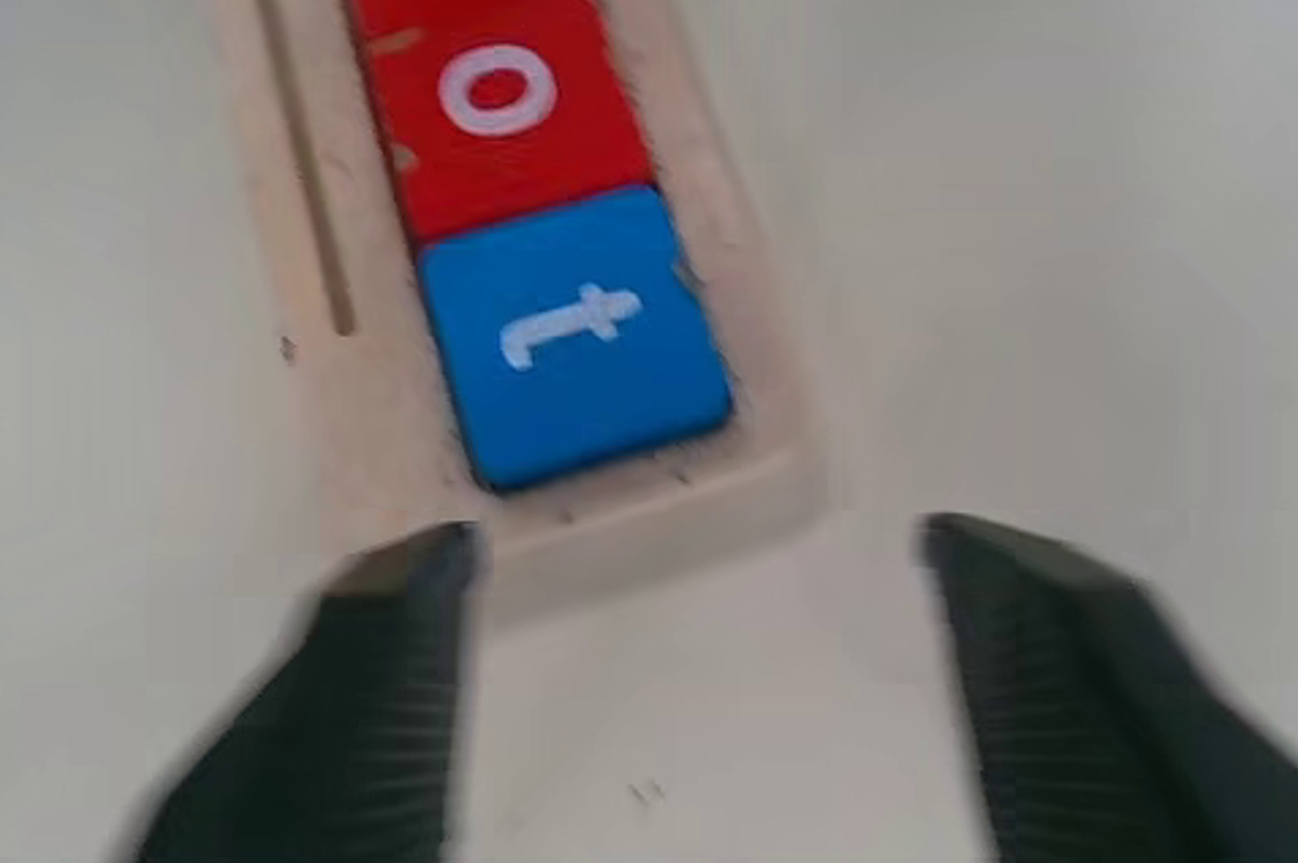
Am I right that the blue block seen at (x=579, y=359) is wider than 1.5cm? Yes.
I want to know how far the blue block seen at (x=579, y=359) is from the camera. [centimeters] From the viewpoint of this photo, the blue block seen at (x=579, y=359) is 12.2cm away.
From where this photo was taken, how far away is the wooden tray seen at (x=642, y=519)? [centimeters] From the lens, the wooden tray seen at (x=642, y=519) is about 13.8cm away.
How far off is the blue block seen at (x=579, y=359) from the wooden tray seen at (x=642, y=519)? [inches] The vector from the wooden tray seen at (x=642, y=519) to the blue block seen at (x=579, y=359) has a length of 1.0in.
